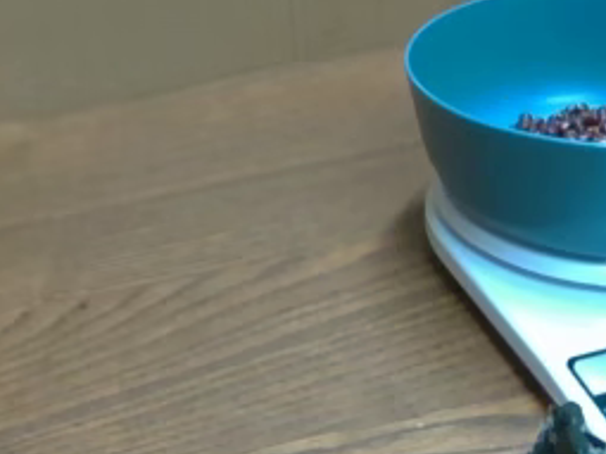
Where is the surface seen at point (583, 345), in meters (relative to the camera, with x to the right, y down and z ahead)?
(0.103, 0.044, 0.315)

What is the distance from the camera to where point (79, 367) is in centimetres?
34.8

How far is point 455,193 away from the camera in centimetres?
34.9

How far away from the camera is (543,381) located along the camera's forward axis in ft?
1.02

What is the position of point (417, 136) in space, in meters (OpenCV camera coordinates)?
(0.070, -0.058, 0.507)

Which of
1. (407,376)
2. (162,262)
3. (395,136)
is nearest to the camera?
(407,376)

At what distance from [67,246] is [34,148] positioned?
0.14 metres

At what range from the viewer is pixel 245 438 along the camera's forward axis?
31.1cm

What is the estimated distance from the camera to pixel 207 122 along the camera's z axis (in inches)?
21.66

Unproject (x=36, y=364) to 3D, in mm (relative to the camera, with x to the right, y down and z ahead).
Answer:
(-125, 65, 351)

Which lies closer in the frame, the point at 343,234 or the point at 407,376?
the point at 407,376

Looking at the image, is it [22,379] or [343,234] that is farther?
[343,234]

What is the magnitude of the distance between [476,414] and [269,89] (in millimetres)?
336

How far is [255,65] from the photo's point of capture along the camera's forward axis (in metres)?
0.62

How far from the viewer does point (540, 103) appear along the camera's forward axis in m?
0.42

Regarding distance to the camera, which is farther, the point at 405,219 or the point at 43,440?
the point at 405,219

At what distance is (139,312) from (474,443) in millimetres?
165

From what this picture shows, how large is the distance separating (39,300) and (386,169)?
0.22 metres

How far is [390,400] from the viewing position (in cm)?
32.5

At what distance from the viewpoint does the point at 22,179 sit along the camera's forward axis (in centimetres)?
50.2

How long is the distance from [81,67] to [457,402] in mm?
395

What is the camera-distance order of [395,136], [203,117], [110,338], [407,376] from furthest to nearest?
[203,117]
[395,136]
[110,338]
[407,376]

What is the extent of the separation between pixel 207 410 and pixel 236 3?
14.19 inches
